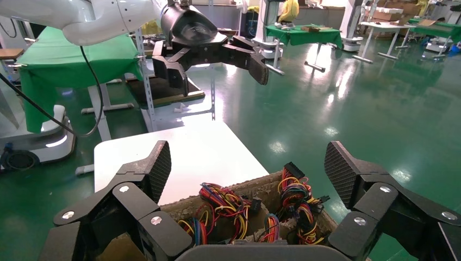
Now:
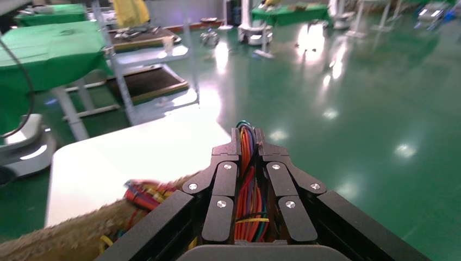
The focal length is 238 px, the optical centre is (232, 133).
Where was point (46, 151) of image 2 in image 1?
[66, 142]
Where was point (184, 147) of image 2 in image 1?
[209, 154]
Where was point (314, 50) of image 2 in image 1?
[323, 69]
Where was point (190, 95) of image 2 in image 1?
[205, 104]
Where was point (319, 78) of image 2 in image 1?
[324, 97]
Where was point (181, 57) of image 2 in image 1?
[203, 68]
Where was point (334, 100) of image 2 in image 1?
[337, 119]
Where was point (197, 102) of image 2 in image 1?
[212, 111]
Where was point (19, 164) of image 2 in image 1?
[42, 151]
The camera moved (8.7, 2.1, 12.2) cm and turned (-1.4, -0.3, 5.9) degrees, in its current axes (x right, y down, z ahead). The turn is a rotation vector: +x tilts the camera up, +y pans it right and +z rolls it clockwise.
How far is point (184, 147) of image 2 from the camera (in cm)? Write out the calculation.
Match in image 1: (209, 154)
Lens distortion: small
With the camera's turn undone = (209, 154) rotated by (1.4, 0.3, -5.9) degrees = (212, 150)
Disparity in x = 212 - 184 = 28 px
Pixels from centre = 212 - 232 = -20 px
Depth = (focal length × move right - pixels from centre × move ahead) / disparity = (238 × 8.7 - (-20) × 12.2) / 28 = (2070.6 - (-244)) / 28 = 2314.6 / 28 = 82.7 cm
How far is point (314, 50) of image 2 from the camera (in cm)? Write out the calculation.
Match in image 1: (323, 69)
Lens distortion: small
With the camera's turn undone = (323, 69) rotated by (1.4, 0.3, -5.9) degrees = (318, 53)
Disparity in x = 318 - 314 = 4 px, too small to triangulate
Depth ≈ 379.9 cm
